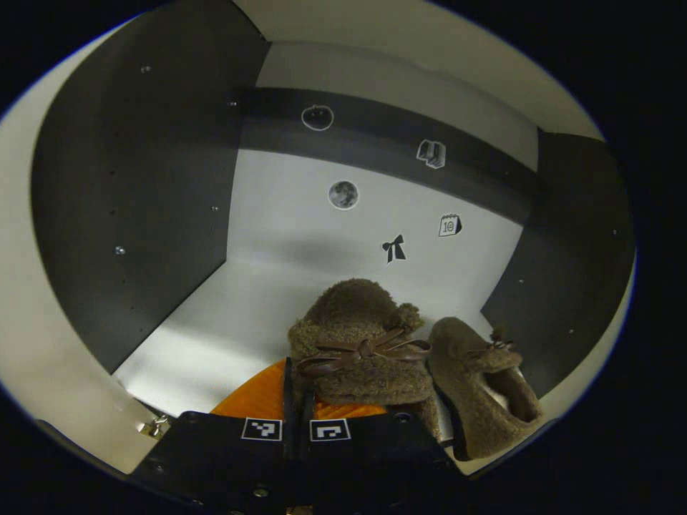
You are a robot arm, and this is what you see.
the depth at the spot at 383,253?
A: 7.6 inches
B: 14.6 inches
B

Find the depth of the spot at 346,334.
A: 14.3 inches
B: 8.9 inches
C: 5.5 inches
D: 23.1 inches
C

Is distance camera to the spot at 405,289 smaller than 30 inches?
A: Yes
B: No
A

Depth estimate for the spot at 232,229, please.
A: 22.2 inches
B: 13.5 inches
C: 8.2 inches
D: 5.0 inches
B

